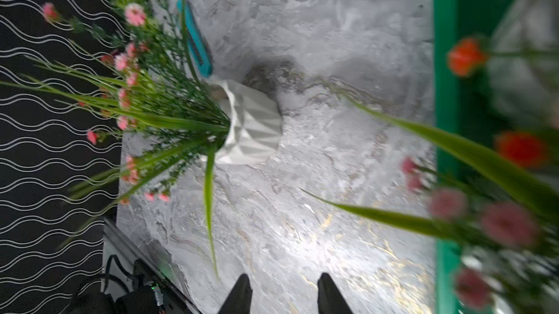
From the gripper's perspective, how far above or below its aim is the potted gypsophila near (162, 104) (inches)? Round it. up: 2 inches
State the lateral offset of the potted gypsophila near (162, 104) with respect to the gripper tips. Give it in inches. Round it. left: 4 inches
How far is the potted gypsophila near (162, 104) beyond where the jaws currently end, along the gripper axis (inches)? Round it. 5 inches
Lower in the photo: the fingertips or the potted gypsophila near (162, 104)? the fingertips
